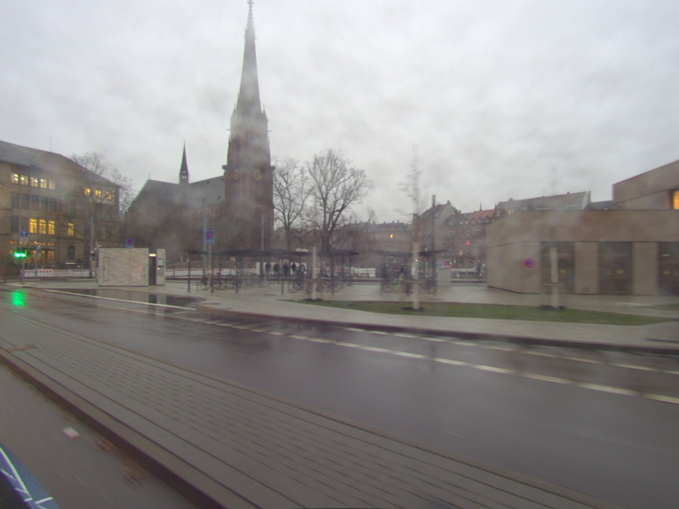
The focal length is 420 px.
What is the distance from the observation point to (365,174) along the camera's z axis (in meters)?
67.3

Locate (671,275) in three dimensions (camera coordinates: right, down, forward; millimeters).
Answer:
(17883, 1105, 22558)

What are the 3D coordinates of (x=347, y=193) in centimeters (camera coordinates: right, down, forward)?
(135, -979, 6987)

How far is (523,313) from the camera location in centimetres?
1550

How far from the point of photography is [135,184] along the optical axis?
7645 centimetres

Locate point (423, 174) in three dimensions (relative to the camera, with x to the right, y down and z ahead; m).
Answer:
(2.99, -2.80, 15.11)

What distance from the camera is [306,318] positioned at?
1181 cm

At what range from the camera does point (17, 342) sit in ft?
24.6

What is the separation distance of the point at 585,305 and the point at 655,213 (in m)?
8.48

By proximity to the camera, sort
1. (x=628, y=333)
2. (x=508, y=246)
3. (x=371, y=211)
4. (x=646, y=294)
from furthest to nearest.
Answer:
(x=371, y=211) > (x=508, y=246) > (x=646, y=294) > (x=628, y=333)

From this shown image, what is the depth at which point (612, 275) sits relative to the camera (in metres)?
23.0

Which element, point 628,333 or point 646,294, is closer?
point 628,333

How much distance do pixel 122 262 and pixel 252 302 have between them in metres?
17.8

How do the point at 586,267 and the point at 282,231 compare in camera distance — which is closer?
the point at 586,267

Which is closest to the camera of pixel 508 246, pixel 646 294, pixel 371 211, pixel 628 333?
pixel 628 333

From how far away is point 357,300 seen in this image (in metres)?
21.8

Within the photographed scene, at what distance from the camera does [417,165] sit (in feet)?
49.8

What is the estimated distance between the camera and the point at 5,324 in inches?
393

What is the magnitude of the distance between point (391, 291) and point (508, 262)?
7490 millimetres

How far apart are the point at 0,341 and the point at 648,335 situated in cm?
1307

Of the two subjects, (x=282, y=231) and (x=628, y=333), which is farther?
(x=282, y=231)

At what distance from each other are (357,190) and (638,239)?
4981 centimetres

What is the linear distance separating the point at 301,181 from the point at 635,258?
62052 millimetres
